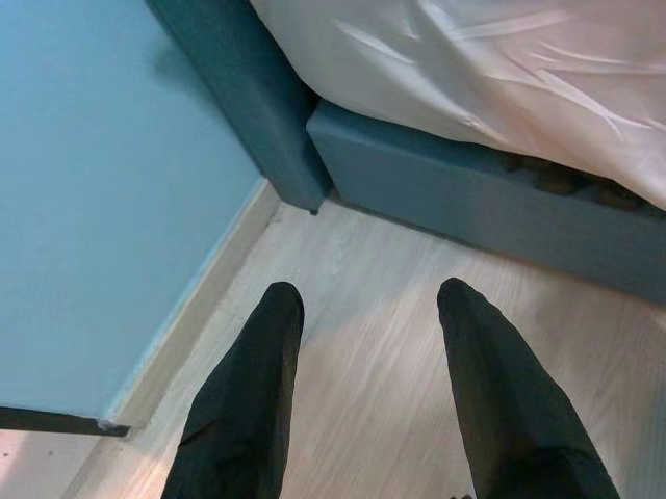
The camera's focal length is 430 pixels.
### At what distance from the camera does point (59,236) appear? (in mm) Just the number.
436

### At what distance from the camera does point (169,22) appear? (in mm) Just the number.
433

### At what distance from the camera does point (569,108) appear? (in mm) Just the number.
298

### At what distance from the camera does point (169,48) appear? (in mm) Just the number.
465

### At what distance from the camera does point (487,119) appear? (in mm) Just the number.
345

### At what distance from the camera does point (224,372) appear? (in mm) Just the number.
70

